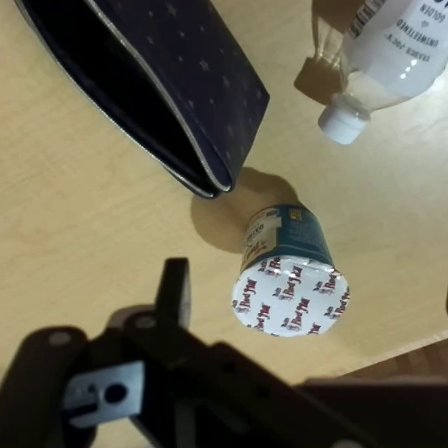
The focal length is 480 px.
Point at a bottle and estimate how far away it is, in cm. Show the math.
Location: (412, 24)
Endpoints: (355, 18), (435, 78)
Span in pixels = sqrt((435 - 355)**2 + (78 - 18)**2) = 100 px
Real span ~ 6.2 cm
Distance = focal length * real span / span in pixels = 480 * 6.2 / 100 = 29.8 cm
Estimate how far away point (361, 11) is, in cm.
30.4
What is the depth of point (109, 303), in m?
0.536
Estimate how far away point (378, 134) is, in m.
0.393
